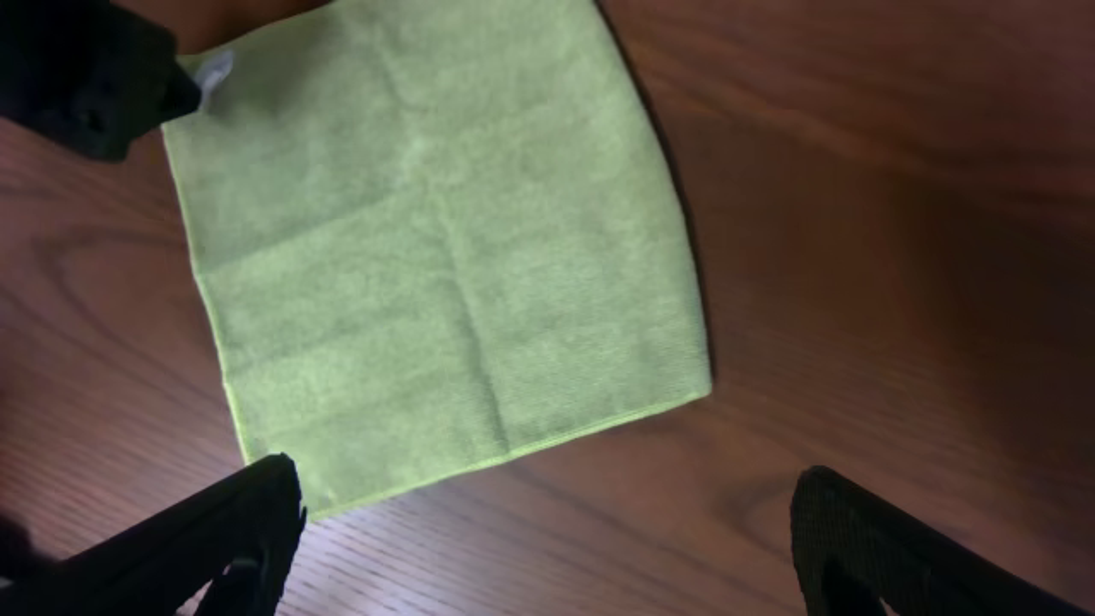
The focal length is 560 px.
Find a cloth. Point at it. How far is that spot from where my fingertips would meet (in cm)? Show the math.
Where the fingertips would meet: at (541, 509), depth ≈ 9.5 cm
Cloth: at (447, 274), depth ≈ 32.9 cm
Ahead = object depth − fingertip depth = 32.9 − 9.5 = 23.4 cm
Right of the fingertips ≈ -5.6 cm
Down from the fingertips ≈ -5.3 cm
Total distance = √(ahead² + right² + down²) = √(23.4² + (-5.6)² + (-5.3)²) = 24.6 cm
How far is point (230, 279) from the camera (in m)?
0.34
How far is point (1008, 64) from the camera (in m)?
0.33
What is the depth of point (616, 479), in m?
0.31
